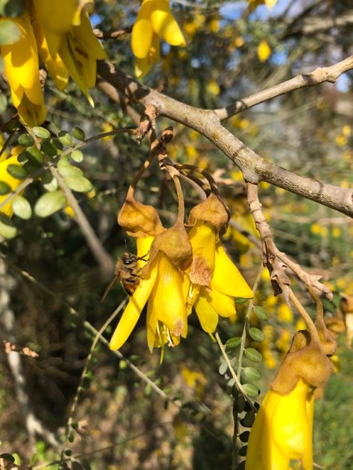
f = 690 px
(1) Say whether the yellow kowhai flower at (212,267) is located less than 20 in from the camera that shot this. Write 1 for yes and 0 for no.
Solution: 1
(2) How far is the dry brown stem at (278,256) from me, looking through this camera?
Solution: Around 7.4 in.
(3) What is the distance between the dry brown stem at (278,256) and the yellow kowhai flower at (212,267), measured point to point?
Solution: Around 0.9 in.
